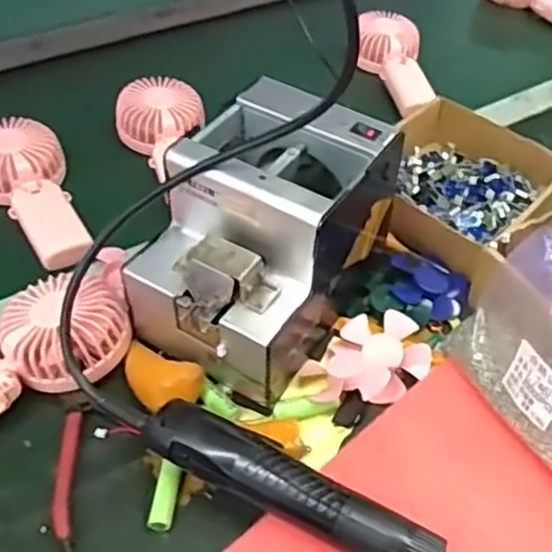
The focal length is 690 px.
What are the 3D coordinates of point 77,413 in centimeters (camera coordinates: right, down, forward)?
(-13.8, 9.6, 49.6)

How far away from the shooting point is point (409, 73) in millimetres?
796

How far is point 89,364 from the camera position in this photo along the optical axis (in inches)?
19.86

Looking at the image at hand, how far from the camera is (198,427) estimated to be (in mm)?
447

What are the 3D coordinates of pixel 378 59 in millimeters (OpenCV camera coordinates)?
(121, -254, 807)

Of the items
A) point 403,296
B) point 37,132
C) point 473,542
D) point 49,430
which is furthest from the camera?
point 37,132

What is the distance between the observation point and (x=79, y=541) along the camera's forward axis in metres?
0.438

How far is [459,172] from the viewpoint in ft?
2.147

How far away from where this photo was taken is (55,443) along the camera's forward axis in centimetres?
48.3

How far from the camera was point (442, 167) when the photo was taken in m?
0.653

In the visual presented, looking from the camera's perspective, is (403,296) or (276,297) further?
(403,296)

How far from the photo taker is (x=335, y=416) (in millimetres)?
499

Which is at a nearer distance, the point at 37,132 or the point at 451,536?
the point at 451,536

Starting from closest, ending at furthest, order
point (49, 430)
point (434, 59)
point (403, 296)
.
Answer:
point (49, 430), point (403, 296), point (434, 59)

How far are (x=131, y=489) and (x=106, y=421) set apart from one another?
6.5cm

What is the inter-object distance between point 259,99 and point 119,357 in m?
0.220

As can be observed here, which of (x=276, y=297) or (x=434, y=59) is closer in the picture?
(x=276, y=297)

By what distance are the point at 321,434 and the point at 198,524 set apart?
0.102m

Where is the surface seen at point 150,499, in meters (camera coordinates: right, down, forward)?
(-0.080, 0.144, 0.453)

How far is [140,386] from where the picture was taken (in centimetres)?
50.9

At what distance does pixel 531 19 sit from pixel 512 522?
0.777 metres

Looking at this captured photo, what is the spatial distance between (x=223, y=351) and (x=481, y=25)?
0.726 m

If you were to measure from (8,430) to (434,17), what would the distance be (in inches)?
32.24
